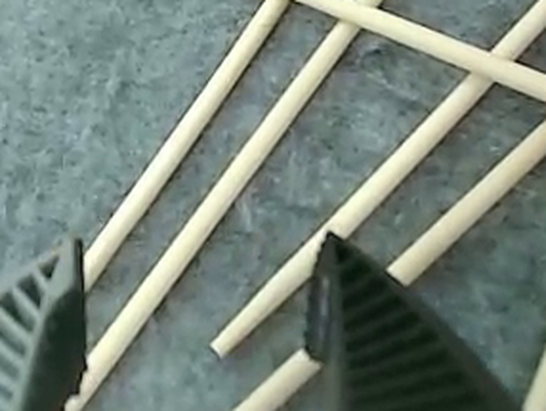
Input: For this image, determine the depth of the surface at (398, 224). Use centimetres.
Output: Looks like 20.7 centimetres.
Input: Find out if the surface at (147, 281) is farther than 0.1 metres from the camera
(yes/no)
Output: Yes.
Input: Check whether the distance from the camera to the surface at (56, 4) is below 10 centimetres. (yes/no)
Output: No.
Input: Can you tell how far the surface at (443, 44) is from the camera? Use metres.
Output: 0.218 metres or so.
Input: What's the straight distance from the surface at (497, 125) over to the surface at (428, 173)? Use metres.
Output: That's roughly 0.021 metres.
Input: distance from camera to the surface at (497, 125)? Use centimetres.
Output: 21.5 centimetres, roughly.
